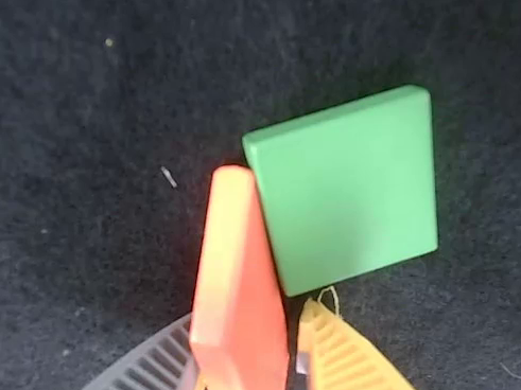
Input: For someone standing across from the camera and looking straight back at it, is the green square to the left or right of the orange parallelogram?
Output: left
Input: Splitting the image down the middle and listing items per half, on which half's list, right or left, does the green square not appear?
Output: left
